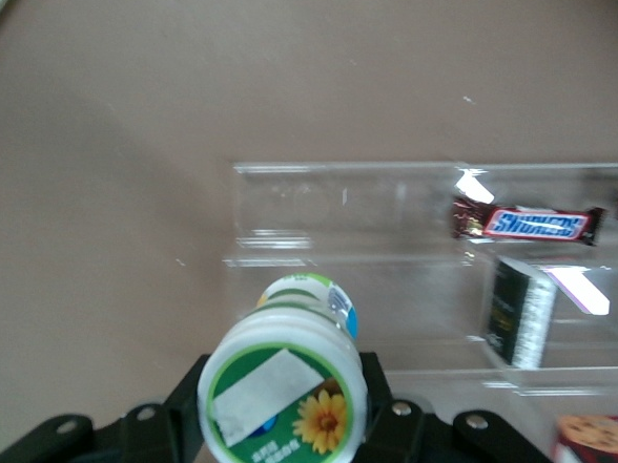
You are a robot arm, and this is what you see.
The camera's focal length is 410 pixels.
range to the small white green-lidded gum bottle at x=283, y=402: 4.9 inches
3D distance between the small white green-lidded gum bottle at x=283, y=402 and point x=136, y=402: 16.5 inches
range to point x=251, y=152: 16.6 inches
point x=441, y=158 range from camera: 16.5 inches
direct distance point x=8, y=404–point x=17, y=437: 1.6 inches
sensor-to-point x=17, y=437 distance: 18.7 inches
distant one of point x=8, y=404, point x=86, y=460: point x=8, y=404
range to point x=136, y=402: 18.4 inches
